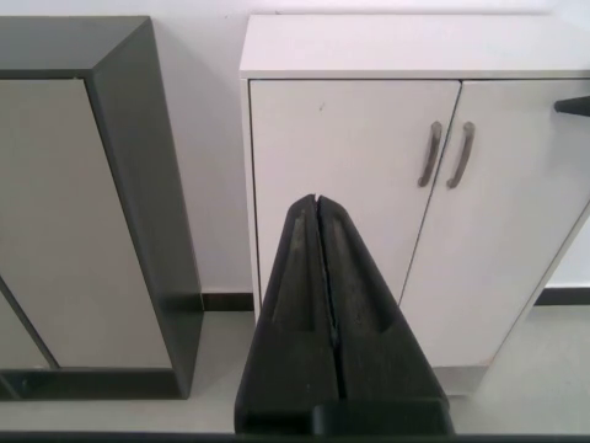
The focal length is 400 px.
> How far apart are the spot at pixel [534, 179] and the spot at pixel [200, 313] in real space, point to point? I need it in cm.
84.7 cm
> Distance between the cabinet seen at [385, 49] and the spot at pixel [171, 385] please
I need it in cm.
80.7 cm
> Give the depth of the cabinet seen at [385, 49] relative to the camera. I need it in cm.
53.8 cm
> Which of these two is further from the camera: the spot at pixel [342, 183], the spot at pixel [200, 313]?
the spot at pixel [200, 313]
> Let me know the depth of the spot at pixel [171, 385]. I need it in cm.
91.3 cm
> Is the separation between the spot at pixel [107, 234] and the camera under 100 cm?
yes
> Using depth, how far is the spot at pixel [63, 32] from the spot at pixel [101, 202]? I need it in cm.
25.5 cm
